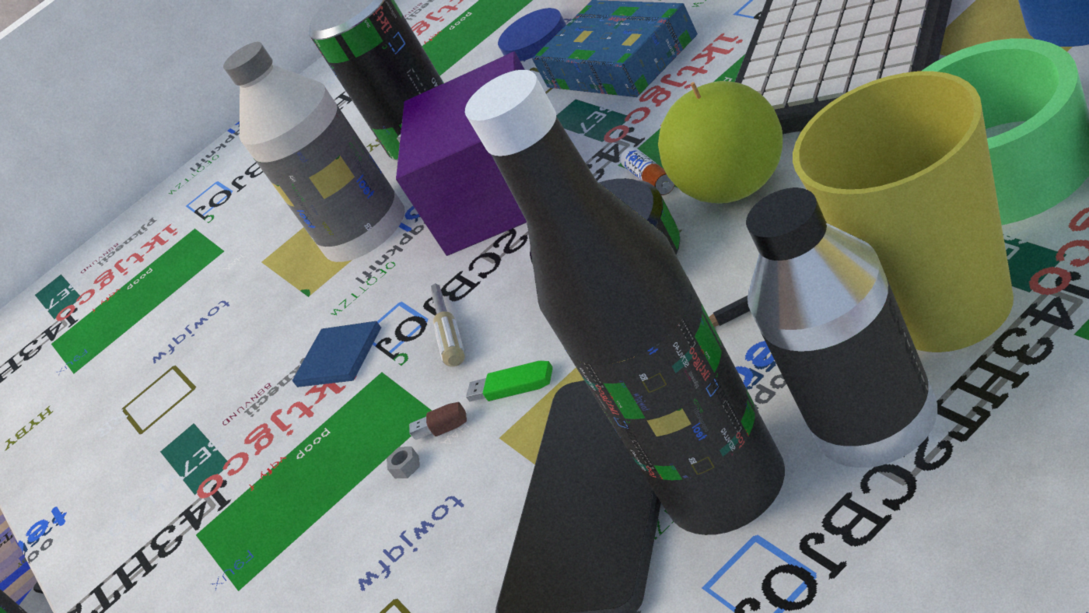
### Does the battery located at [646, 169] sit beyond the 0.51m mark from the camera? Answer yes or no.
Yes.

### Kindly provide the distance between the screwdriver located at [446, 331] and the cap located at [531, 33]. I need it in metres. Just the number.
0.350

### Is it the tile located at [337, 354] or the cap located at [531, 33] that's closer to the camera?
tile

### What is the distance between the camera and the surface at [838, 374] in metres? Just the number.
0.557

